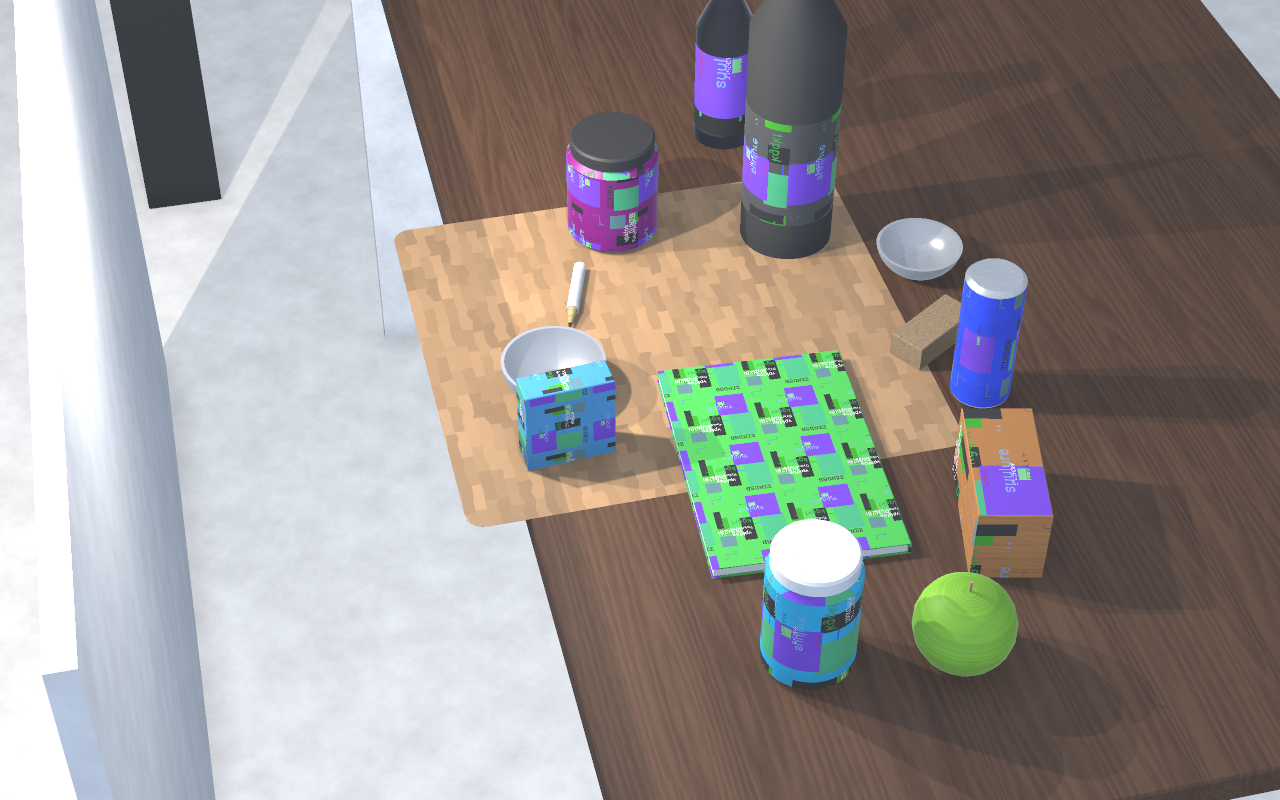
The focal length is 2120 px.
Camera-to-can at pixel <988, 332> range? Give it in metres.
1.81 m.
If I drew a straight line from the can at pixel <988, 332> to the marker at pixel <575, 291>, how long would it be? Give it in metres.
0.40 m.
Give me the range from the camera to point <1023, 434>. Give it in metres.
1.75 m.
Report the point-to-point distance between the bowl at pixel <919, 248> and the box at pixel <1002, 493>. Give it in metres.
0.41 m.
